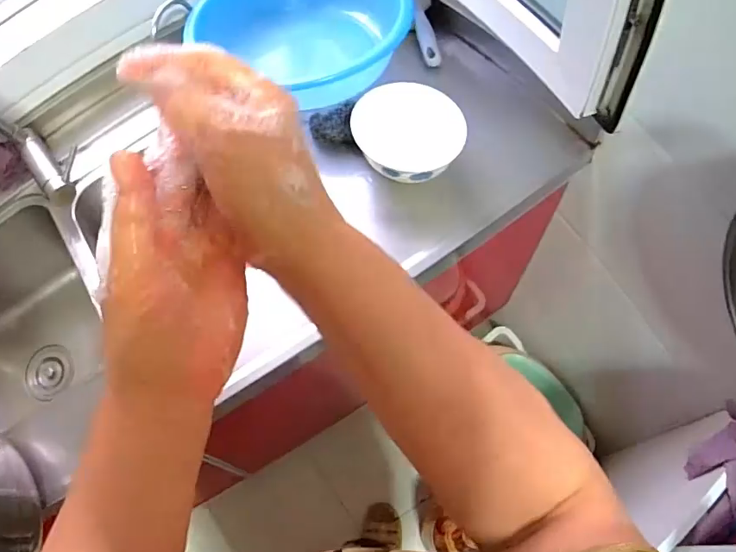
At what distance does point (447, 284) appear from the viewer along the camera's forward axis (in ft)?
4.310

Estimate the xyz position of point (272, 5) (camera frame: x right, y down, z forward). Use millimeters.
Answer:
(-124, -435, 764)

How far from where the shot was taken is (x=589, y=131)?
0.725m

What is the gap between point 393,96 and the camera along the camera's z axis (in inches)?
25.67

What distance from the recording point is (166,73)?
9.14 inches

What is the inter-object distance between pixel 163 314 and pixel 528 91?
0.739 meters

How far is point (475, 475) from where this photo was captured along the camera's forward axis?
9.91 inches

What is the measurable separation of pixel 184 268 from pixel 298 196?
6.9 cm

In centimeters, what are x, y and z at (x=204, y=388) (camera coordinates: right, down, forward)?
(-7.4, 5.2, 23.2)

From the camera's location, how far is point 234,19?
748mm

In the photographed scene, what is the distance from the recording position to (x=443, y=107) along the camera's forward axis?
0.649 m

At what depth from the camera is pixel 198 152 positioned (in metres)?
0.229

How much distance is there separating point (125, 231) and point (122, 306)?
0.032 metres

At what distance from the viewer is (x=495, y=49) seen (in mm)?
806

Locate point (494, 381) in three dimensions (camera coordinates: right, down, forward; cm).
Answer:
(6.4, 4.9, 25.6)
